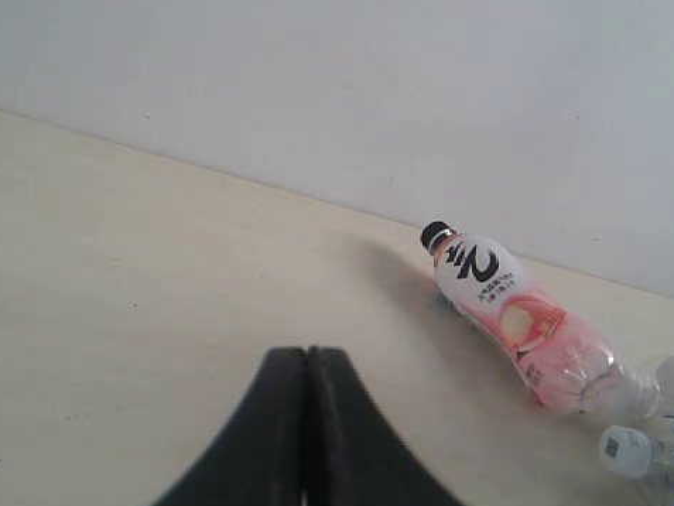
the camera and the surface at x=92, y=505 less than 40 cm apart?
Yes.

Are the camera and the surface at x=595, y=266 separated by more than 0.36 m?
Yes.

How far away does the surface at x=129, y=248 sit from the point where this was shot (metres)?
0.50

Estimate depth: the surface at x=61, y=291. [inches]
17

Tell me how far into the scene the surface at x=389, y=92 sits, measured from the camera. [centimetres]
64

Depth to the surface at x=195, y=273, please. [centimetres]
50

